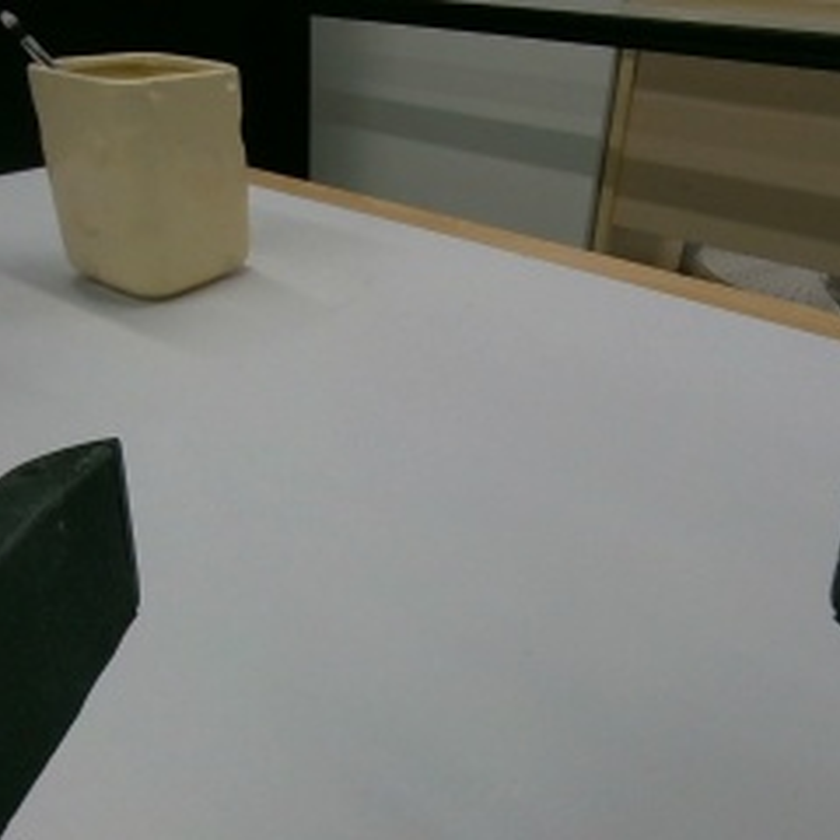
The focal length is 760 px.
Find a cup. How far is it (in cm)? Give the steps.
Pixel: (145, 169)
Endpoints: (54, 183), (242, 163)
Size in the image = sqrt((242 - 54)**2 + (183 - 163)**2) = 189 px
Physical size ~ 9.4 cm
Depth = focal length * physical size / size in the image = 760 * 9.4 / 189 = 37.8 cm
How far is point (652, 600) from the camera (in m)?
0.225
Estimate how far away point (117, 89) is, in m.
0.337
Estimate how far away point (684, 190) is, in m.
1.443
